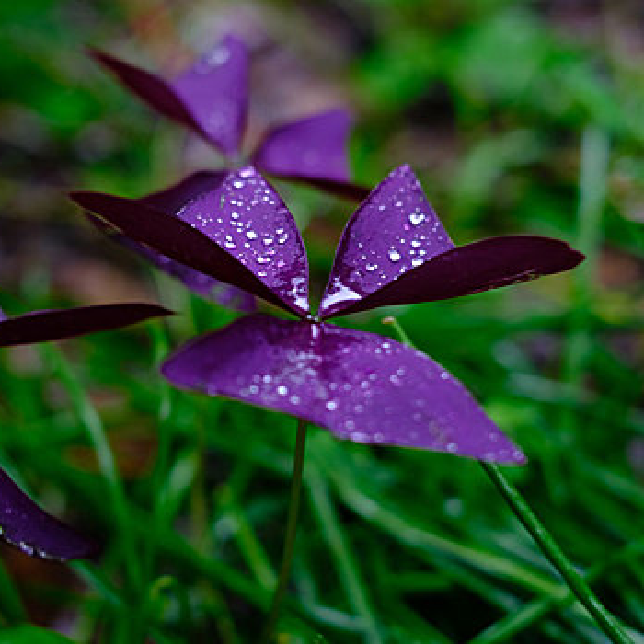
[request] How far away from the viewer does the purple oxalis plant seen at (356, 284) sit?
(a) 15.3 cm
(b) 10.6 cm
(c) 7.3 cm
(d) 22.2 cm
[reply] a
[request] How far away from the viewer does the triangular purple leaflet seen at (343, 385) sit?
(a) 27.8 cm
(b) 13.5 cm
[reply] b
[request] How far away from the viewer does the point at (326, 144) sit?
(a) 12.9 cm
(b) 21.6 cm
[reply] b
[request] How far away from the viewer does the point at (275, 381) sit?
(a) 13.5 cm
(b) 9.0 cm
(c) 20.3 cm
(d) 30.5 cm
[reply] a
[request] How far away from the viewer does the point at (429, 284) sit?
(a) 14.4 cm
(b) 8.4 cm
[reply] a
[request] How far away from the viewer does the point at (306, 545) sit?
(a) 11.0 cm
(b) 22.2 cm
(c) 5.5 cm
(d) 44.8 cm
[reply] b
